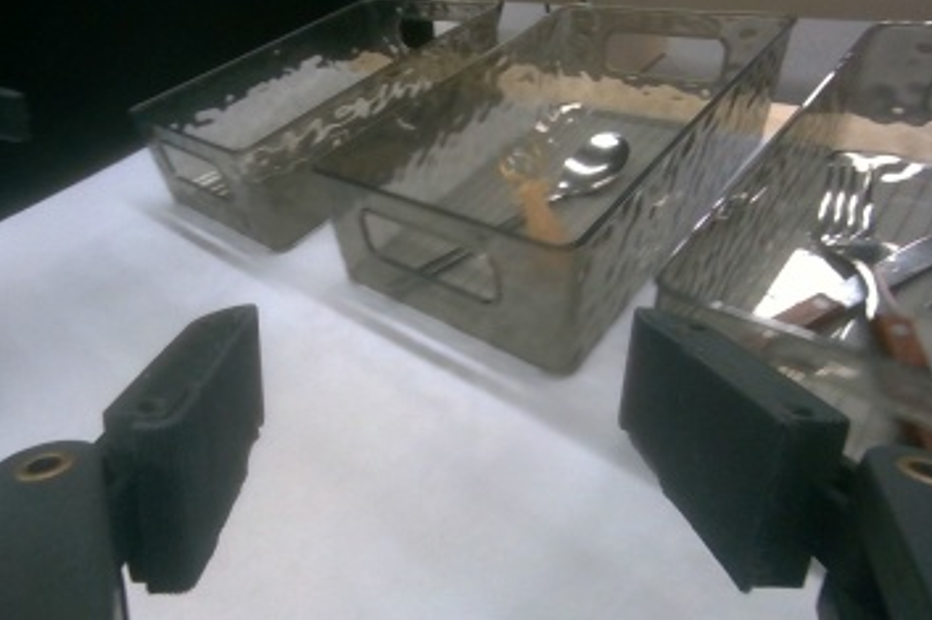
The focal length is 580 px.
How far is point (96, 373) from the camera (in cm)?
32.6
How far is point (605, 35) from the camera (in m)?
0.413
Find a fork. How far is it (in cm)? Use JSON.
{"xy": [846, 238], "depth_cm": 29.6}
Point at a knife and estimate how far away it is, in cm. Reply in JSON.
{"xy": [920, 257], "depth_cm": 27.8}
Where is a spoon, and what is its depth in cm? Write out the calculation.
Location: (590, 167)
Edge pixels: (557, 199), (624, 139)
Apparent size = √((624 − 557)² + (199 − 139)²) = 90 px
True size ≈ 5.4 cm
Distance from the camera = focal length × true size / apparent size = 580 × 5.4 / 90 = 34.8 cm
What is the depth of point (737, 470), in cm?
7.1
